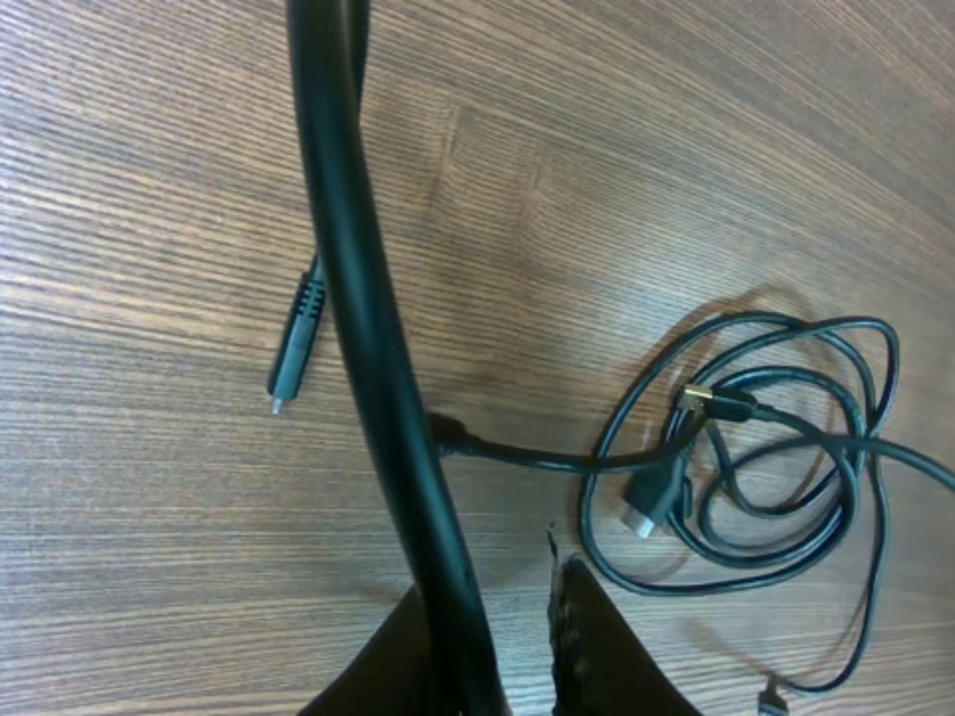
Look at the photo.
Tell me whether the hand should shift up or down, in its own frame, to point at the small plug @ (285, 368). Down.
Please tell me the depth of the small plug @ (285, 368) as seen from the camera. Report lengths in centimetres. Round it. 21 centimetres.
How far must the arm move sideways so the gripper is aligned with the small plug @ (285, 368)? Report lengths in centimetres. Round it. Left by 8 centimetres.
